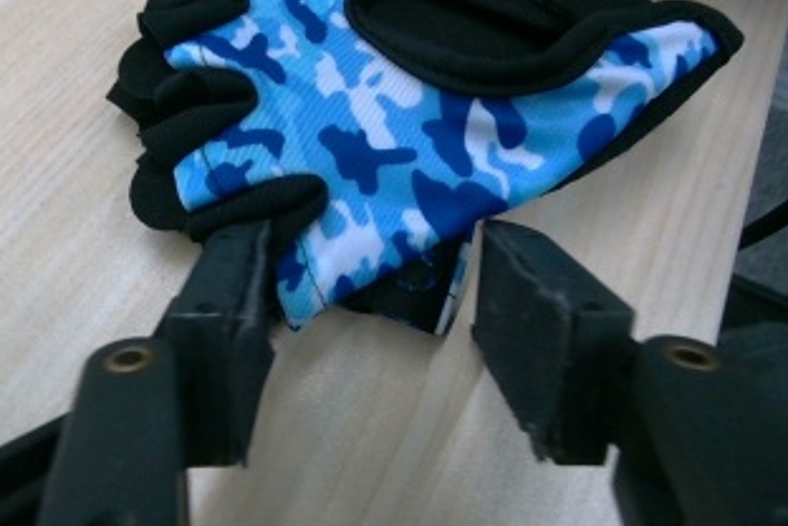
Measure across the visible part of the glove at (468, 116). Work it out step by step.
Actual span ≈ 10.8 cm
Endpoints: (144, 143), (682, 99)
Apparent span = √((682 - 144)² + (143 - 99)²) = 540 px
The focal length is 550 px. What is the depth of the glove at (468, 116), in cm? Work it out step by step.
Depth = focal length × actual span / apparent span = 550 × 10.8 / 540 = 11.0 cm
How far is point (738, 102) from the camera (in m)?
0.15
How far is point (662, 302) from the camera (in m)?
0.12
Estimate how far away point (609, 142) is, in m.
0.11
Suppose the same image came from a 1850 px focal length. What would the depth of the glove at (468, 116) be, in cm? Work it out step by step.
Depth = focal length × actual span / apparent span = 1850 × 10.8 / 540 = 37.0 cm
